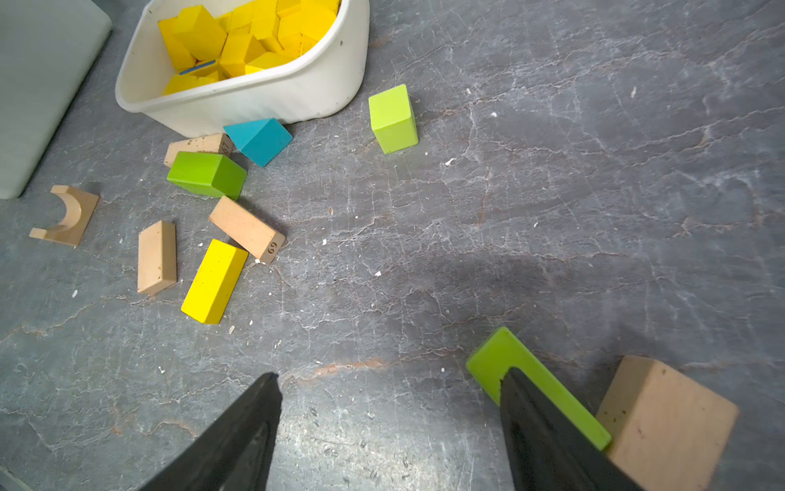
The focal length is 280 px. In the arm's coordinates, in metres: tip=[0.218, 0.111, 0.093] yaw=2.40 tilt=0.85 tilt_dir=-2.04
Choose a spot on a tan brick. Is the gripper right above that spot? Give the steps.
Tan brick: at (248, 230)
Going straight down, the gripper lands at: (427, 372)
Offset right in the image ≈ -0.142 m
Offset up in the image ≈ 0.098 m
Image right, in the arm's axes = (cos(yaw), sin(yaw)) = (cos(2.40), sin(2.40)) = (-0.737, 0.675)
Image up, in the arm's axes = (-sin(yaw), cos(yaw)) = (-0.675, -0.737)
Move = offset right × image right + offset up × image up = -0.142 × (-0.737, 0.675) + 0.098 × (-0.675, -0.737) = (0.039, -0.168) m
Target = tip + move = (0.218, 0.111) + (0.039, -0.168) = (0.257, -0.057) m
Distance to move = √(0.039² + (-0.168)²) = 0.172 m
Lined up (within 0.02 m)? 0.172 ≥ 0.02, so no
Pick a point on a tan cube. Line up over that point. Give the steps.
Tan cube: at (667, 416)
Going straight down, the gripper lands at: (427, 372)
Offset right in the image ≈ 0.104 m
Offset up in the image ≈ -0.010 m
Image right, in the arm's axes = (cos(yaw), sin(yaw)) = (cos(2.40), sin(2.40)) = (-0.737, 0.675)
Image up, in the arm's axes = (-sin(yaw), cos(yaw)) = (-0.675, -0.737)
Move = offset right × image right + offset up × image up = 0.104 × (-0.737, 0.675) + (-0.010) × (-0.675, -0.737) = (-0.070, 0.078) m
Target = tip + move = (0.218, 0.111) + (-0.070, 0.078) = (0.148, 0.189) m
Distance to move = √((-0.070)² + 0.078²) = 0.105 m
Lined up to begin with (within 0.02 m)? 0.105 ≥ 0.02, so no
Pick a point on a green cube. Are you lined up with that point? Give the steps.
Green cube: at (393, 119)
Going straight down, the gripper lands at: (427, 372)
Offset right in the image ≈ -0.012 m
Offset up in the image ≈ 0.157 m
Image right, in the arm's axes = (cos(yaw), sin(yaw)) = (cos(2.40), sin(2.40)) = (-0.737, 0.675)
Image up, in the arm's axes = (-sin(yaw), cos(yaw)) = (-0.675, -0.737)
Move = offset right × image right + offset up × image up = -0.012 × (-0.737, 0.675) + 0.157 × (-0.675, -0.737) = (-0.097, -0.124) m
Target = tip + move = (0.218, 0.111) + (-0.097, -0.124) = (0.121, -0.013) m
Distance to move = √((-0.097)² + (-0.124)²) = 0.157 m
Lined up (within 0.02 m)? 0.157 ≥ 0.02, so no
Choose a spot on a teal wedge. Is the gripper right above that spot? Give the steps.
Teal wedge: at (258, 138)
Going straight down, the gripper lands at: (427, 372)
Offset right in the image ≈ -0.136 m
Offset up in the image ≈ 0.172 m
Image right, in the arm's axes = (cos(yaw), sin(yaw)) = (cos(2.40), sin(2.40)) = (-0.737, 0.675)
Image up, in the arm's axes = (-sin(yaw), cos(yaw)) = (-0.675, -0.737)
Move = offset right × image right + offset up × image up = -0.136 × (-0.737, 0.675) + 0.172 × (-0.675, -0.737) = (-0.016, -0.219) m
Target = tip + move = (0.218, 0.111) + (-0.016, -0.219) = (0.202, -0.108) m
Distance to move = √((-0.016)² + (-0.219)²) = 0.220 m
Lined up (within 0.02 m)? 0.220 ≥ 0.02, so no
